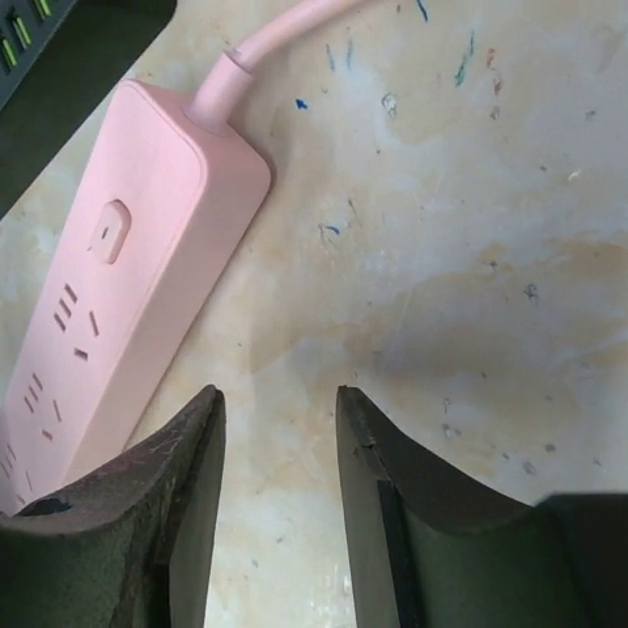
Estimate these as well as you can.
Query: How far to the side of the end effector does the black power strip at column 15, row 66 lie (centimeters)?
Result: Left by 8.0 centimeters
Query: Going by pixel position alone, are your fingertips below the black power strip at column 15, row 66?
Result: Yes
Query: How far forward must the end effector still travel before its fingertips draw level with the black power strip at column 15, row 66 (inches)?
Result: Approximately 3.3 inches
